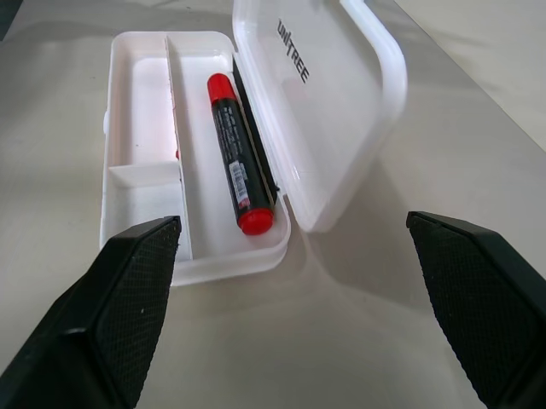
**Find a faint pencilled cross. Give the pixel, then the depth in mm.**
Faint pencilled cross not found

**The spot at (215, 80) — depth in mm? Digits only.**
234

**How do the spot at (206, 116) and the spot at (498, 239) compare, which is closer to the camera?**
spot at (498, 239)

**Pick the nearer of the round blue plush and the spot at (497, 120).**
No round blue plush in view

